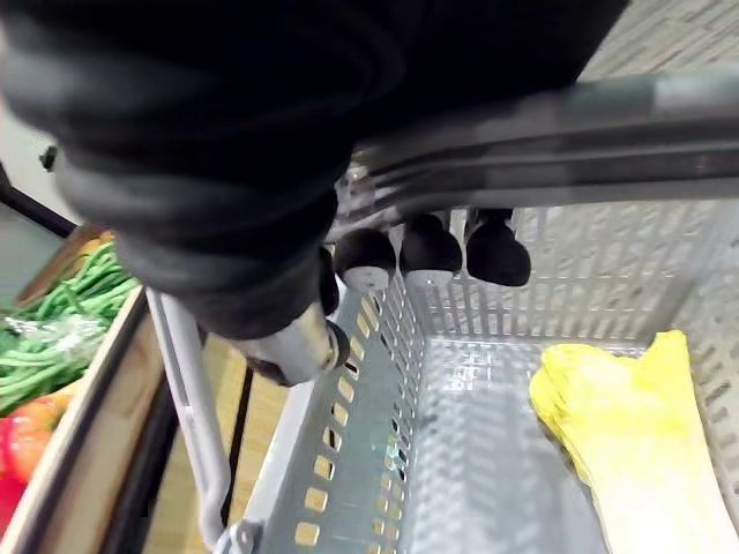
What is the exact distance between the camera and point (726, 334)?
8.06 inches

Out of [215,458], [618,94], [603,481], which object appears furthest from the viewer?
[603,481]

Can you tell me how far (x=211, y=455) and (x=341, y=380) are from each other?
0.089 meters

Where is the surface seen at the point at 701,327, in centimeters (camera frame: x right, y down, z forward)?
(22.6, 2.5, 22.8)

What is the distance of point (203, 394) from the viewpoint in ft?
0.333

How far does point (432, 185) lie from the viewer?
8.8 cm

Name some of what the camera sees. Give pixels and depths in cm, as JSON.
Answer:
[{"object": "yellow vegetable", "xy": [629, 439], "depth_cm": 21.7}]

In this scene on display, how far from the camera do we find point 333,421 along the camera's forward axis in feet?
0.579

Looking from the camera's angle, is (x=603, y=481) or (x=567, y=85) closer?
(x=567, y=85)

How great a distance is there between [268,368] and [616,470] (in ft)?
0.777

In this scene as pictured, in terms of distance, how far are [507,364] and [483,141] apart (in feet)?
0.941

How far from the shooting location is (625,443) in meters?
0.217

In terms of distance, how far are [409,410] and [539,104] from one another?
0.883 ft

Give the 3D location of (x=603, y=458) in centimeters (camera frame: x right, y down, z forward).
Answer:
(15.4, 10.7, 21.9)

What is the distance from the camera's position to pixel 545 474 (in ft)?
0.854

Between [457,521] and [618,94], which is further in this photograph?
[457,521]

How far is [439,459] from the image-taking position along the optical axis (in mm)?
291

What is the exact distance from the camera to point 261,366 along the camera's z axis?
8.8cm
